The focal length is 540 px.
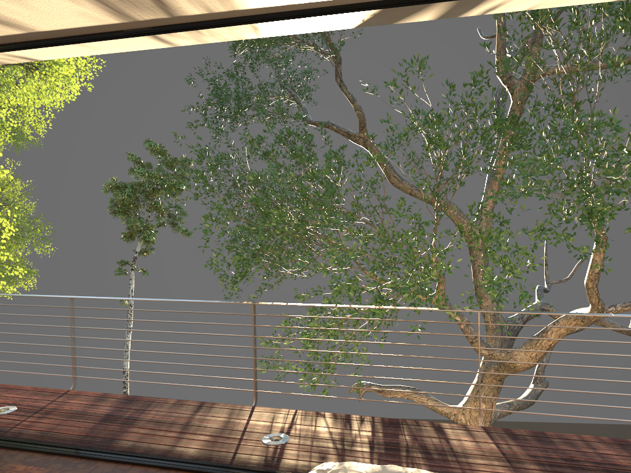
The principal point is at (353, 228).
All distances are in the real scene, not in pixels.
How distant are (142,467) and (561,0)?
3525 mm

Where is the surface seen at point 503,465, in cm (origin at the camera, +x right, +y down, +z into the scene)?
(84, 133, 306)

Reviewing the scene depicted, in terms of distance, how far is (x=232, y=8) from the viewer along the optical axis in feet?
8.76

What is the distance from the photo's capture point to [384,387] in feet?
38.8

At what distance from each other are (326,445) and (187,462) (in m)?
0.83

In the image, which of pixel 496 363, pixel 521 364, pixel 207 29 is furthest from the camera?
pixel 496 363

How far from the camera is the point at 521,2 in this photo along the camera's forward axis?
117 inches

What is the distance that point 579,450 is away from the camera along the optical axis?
3.23m

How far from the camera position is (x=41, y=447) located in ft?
11.1

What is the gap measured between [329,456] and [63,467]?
1530mm

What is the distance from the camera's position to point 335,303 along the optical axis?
6.66m

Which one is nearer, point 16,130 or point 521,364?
point 521,364

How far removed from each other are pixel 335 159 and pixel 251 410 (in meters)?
4.51

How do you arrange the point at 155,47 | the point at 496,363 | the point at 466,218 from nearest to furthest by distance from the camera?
the point at 155,47
the point at 496,363
the point at 466,218

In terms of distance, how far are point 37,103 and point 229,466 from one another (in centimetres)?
1096

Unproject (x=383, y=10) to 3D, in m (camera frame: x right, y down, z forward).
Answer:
(0.16, -1.18, 2.95)

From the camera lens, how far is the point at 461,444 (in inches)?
132

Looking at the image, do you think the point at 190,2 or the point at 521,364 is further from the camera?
the point at 521,364

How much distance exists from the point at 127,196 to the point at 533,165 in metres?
18.6

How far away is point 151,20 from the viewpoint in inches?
112

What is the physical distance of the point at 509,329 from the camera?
1146 cm

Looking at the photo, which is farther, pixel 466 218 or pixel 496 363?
pixel 466 218

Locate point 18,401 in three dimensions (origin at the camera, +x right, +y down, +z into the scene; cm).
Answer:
(-260, 135, 422)
